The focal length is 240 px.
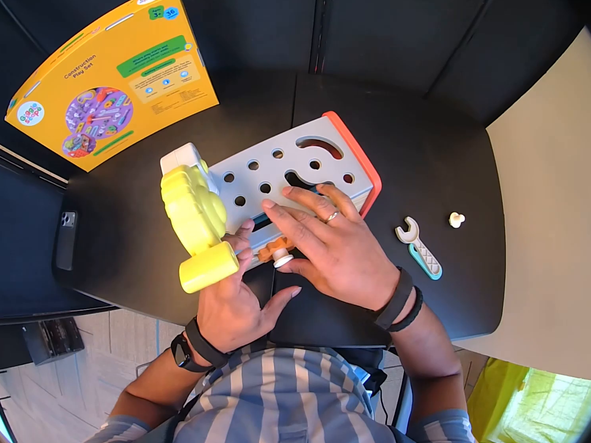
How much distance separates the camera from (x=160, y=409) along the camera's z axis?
0.843 feet

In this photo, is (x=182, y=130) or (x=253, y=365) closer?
(x=253, y=365)

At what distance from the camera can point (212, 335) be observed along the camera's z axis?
0.833 feet

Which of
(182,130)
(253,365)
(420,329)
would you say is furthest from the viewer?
(182,130)

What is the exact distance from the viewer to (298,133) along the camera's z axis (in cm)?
31.5

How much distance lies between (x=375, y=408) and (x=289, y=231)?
64.7cm

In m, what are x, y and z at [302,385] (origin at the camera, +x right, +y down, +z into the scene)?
(0.016, 0.243, 0.303)

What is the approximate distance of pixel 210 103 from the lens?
1.562 ft

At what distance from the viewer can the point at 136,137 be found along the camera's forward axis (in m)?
0.457

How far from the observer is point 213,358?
25.2cm

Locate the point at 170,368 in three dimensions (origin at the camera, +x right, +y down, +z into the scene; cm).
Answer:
(-16.6, 20.3, 25.7)

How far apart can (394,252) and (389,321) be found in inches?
8.79

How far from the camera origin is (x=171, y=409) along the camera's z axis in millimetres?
272

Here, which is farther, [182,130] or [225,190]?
[182,130]

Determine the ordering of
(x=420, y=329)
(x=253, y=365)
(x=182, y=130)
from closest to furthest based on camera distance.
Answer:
(x=420, y=329)
(x=253, y=365)
(x=182, y=130)

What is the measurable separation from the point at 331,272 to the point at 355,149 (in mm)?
167

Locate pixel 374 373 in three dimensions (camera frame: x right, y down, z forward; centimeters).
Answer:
(19.3, 34.9, 46.5)

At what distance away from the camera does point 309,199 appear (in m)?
0.265

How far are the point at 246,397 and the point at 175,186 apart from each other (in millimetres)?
298

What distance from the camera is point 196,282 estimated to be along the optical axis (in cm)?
13.9

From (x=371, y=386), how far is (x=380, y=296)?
0.366m

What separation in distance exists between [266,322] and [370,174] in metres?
0.226
